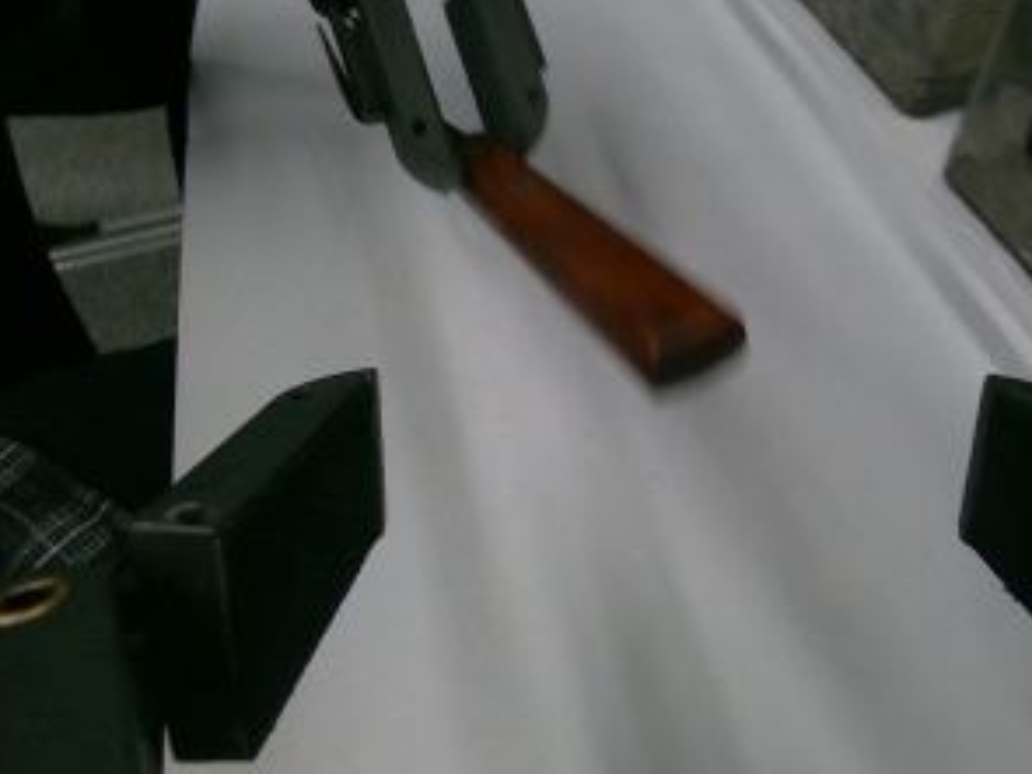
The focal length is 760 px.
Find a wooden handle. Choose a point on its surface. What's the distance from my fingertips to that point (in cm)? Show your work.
Where the fingertips would meet: at (657, 398), depth: about 11.2 cm
Wooden handle: at (673, 330), depth: about 12.1 cm
Forward = object depth - fingertip depth = 12.1 - 11.2 = 0.9 cm
Right of the fingertips: about 0.3 cm
Down from the fingertips: about -1.0 cm
Total distance = sqrt(forward^2 + right^2 + down^2) = sqrt(0.9^2 + 0.3^2 + (-1.0)^2) = 1.4 cm
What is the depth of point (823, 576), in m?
0.19
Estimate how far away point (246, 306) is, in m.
0.25
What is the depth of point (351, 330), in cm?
24.4
